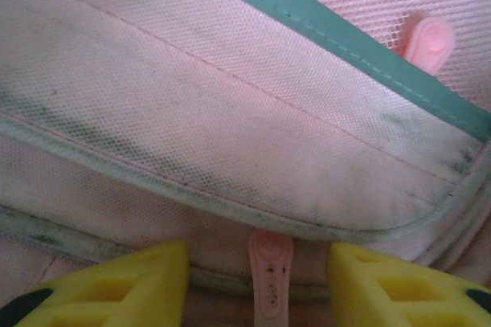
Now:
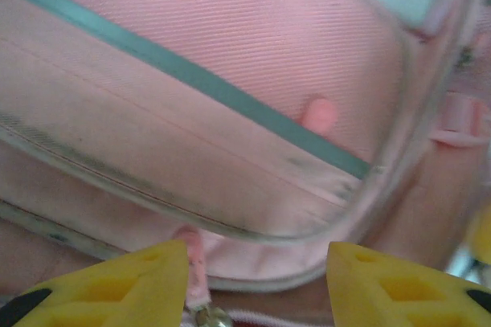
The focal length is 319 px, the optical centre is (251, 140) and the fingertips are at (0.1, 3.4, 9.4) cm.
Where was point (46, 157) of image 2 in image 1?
[0, 122]
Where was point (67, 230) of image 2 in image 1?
[54, 228]
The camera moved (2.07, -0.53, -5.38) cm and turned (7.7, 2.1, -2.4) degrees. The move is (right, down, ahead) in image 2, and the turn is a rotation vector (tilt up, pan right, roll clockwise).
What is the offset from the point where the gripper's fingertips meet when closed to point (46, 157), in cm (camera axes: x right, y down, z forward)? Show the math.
Match in image 1: (0, 122)
Lens distortion: small
Corrected for the turn = (0, 122) rotated by (-7.7, -2.1, 2.4) degrees = (-19, 154)
Disparity in x = -19 - 46 = -65 px
Pixels from centre = -19 - 251 = -270 px
Depth = (focal length * move right - pixels from centre * move ahead) / disparity = (319 * 2.07 - (-270) * (-5.38)) / (-65) = (660.33 - 1452.6) / (-65) = -792.27 / (-65) = 12.2 cm
Right of the camera ≈ -8.0 cm
Down from the camera ≈ 0.6 cm
From the fingertips = (right, down, depth) - fingertips = (-8.0, 0.6, 12.2) - (0.1, 3.4, 9.4) = (-8.1, -2.8, 2.8) cm
Between the fingers? no
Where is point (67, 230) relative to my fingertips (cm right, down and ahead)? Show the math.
Match in image 1: (54, 228)
Lens distortion: small
Corrected for the turn = (54, 228) rotated by (-7.7, -2.1, 2.4) degrees = (23, 270)
Disparity in x = 23 - 67 = -44 px
Pixels from centre = 23 - 251 = -228 px
Depth = (focal length * move right - pixels from centre * move ahead) / disparity = (319 * 2.07 - (-228) * (-5.38)) / (-44) = (660.33 - 1226.64) / (-44) = -566.31 / (-44) = 12.9 cm
Right of the camera = (x - centre x) * depth / focal length = (67 - 251) * 12.9 / 319 = -7.4 cm
Down from the camera = (y - centre y) * depth / focal length = (230 - 140) * 12.9 / 319 = 3.6 cm
From the fingertips = (right, down, depth) - fingertips = (-7.4, 3.6, 12.9) - (0.1, 3.4, 9.4) = (-7.5, 0.2, 3.5) cm
Between the fingers? no
